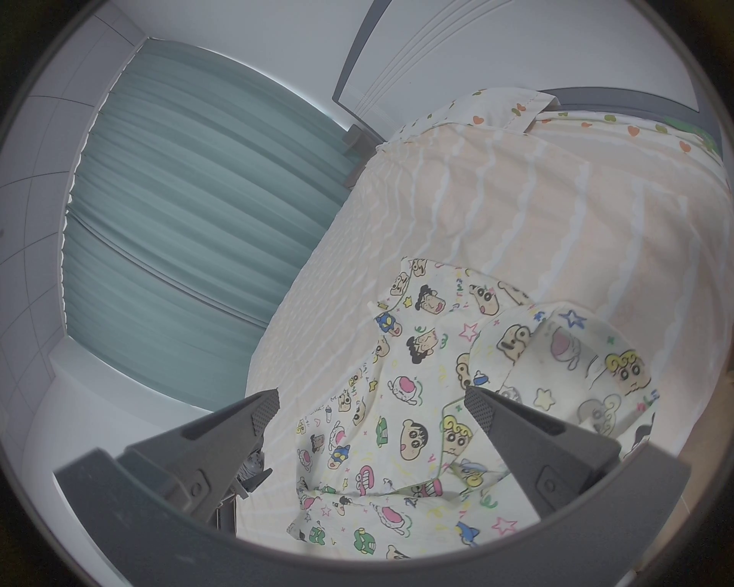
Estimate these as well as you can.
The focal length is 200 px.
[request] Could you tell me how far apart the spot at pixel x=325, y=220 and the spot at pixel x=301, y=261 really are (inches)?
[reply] about 15.2 in
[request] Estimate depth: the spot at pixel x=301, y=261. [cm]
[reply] about 156.6 cm
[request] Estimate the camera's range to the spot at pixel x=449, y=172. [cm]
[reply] about 30.9 cm
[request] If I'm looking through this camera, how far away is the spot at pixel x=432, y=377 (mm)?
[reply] about 249 mm
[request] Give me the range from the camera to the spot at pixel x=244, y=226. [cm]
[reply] about 129.5 cm
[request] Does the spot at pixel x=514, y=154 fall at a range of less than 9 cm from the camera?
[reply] no
